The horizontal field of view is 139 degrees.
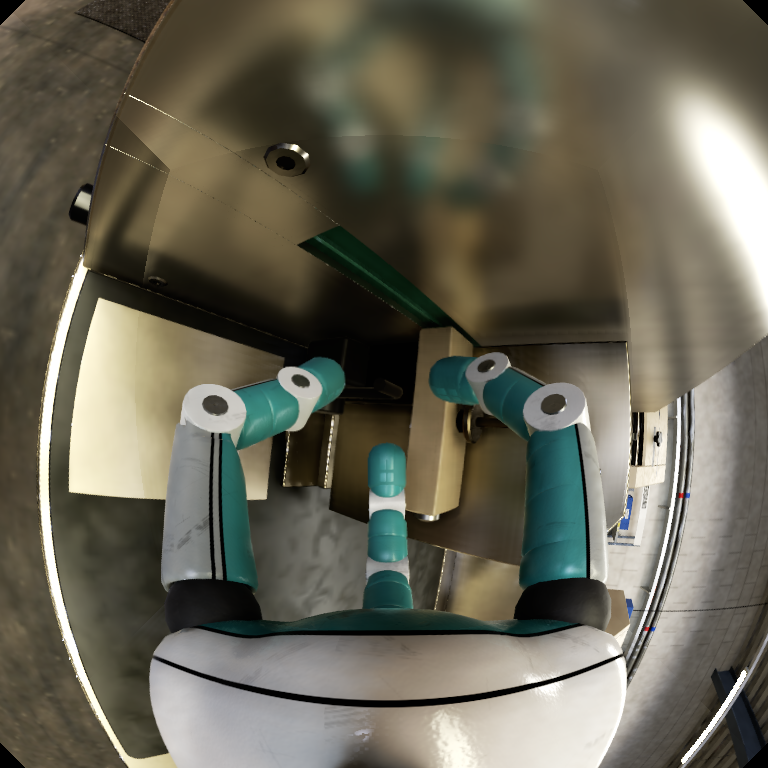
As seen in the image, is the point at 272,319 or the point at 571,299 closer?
the point at 571,299

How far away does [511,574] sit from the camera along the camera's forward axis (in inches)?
21.08

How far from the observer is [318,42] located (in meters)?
0.037

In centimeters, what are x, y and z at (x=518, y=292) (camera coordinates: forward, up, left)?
(14.1, 4.5, -6.6)

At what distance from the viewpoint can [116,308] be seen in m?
0.146

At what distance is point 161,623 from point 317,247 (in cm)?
28.0

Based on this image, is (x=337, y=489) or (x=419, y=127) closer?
(x=419, y=127)

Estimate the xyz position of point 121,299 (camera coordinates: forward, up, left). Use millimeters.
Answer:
(149, 54, 168)

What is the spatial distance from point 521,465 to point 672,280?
0.461ft

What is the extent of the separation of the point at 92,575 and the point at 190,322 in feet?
0.635

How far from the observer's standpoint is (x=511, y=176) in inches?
2.85

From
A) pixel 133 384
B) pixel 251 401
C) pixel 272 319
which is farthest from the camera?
pixel 272 319

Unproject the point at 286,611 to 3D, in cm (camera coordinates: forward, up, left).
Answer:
(24.6, -22.5, 9.6)

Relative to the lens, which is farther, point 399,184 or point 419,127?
point 399,184

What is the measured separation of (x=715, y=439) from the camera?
255.1cm

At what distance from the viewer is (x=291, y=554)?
0.851 ft

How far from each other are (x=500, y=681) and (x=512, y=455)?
0.614 ft

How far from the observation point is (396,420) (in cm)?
24.9

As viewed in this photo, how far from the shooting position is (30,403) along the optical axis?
0.491 m

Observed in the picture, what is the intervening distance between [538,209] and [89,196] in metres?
0.348

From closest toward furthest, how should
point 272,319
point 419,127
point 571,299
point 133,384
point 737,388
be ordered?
point 419,127 → point 571,299 → point 133,384 → point 272,319 → point 737,388

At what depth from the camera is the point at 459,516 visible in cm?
20.2

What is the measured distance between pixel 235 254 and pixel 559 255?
144mm
